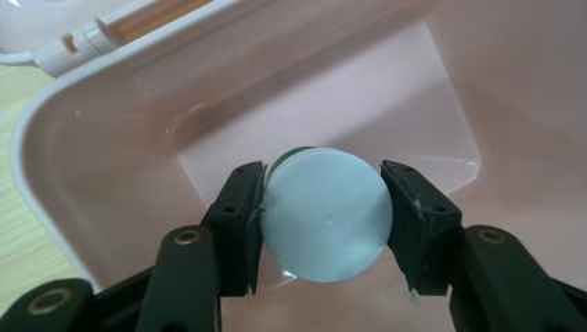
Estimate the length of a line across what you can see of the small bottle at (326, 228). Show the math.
True size: about 4.0 cm
Opposite edges: (326, 148), (326, 281)
Apparent size = 281 - 148 = 133 px
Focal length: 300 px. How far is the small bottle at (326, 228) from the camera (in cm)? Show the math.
Distance = focal length * true size / apparent size = 300 * 4.0 / 133 = 9.0 cm
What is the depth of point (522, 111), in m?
0.18
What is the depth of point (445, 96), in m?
0.23
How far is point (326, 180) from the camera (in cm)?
8.9
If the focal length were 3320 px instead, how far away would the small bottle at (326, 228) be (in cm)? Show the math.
Distance = focal length * true size / apparent size = 3320 * 4.0 / 133 = 99.8 cm
